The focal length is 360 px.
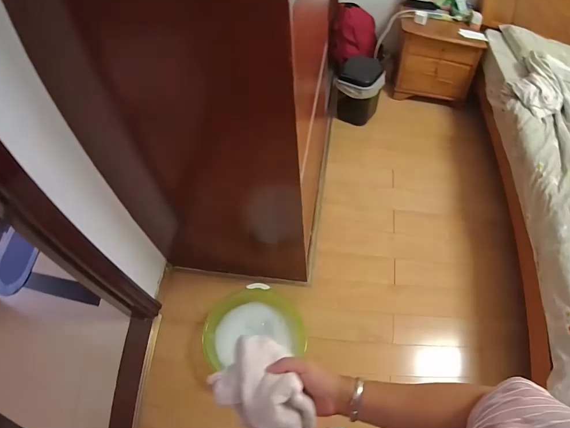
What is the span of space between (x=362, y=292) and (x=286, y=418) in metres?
0.960

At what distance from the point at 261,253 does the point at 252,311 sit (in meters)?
0.222

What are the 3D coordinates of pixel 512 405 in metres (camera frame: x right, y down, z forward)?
(0.198, 0.166, 0.230)

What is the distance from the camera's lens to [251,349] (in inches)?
18.24

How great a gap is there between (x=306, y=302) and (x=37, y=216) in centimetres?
93.9

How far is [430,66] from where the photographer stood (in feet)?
5.540

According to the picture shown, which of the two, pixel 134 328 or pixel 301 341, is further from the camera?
pixel 134 328

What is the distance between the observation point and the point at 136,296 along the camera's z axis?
1169mm

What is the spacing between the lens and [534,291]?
0.968m

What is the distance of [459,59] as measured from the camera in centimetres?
160.2

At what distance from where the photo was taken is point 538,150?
41.17 inches

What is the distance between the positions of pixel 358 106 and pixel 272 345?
5.167ft

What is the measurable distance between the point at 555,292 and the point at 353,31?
1699 mm

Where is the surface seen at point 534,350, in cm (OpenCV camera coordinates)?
(82.9, 44.3, 90.7)

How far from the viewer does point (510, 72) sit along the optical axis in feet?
4.480

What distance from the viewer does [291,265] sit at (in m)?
1.326

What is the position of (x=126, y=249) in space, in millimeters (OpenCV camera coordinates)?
(-512, 104, 1063)

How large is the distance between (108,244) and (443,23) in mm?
1852

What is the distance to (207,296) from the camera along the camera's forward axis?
1.315 meters
